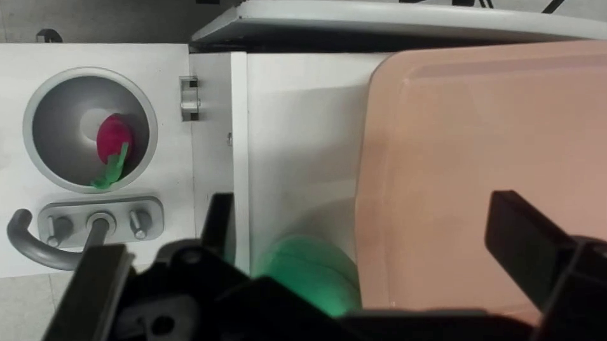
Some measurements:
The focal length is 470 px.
**Question:** Tell me the distance between the camera and the faucet located at (x=100, y=225).
(1) 58.6 centimeters
(2) 14.9 centimeters
(3) 29.5 centimeters
**Answer:** (1) 58.6 centimeters

**Question:** Which object has the greater depth, the tray located at (x=521, y=148) or the sink located at (x=42, y=122)?
(1) the tray
(2) the sink
**Answer:** (2) the sink

**Question:** Pixel (x=373, y=93) — depth?
(1) 31.3 centimeters
(2) 79.1 centimeters
(3) 49.7 centimeters
(4) 19.7 centimeters
**Answer:** (4) 19.7 centimeters

**Question:** Which of these two is further from the camera: pixel (x=277, y=13), pixel (x=152, y=166)?
(1) pixel (x=277, y=13)
(2) pixel (x=152, y=166)
**Answer:** (2) pixel (x=152, y=166)

**Question:** quick q: pixel (x=77, y=204) farther from cam than pixel (x=524, y=302)?
(1) Yes
(2) No
**Answer:** (1) Yes

**Question:** In this picture, how far from the camera is pixel (x=411, y=338)?
(1) 5.9 centimeters
(2) 21.9 centimeters
(3) 9.1 centimeters
(4) 14.1 centimeters
**Answer:** (3) 9.1 centimeters

